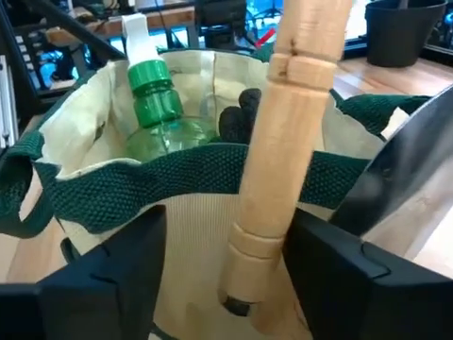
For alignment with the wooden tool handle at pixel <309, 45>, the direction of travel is right.
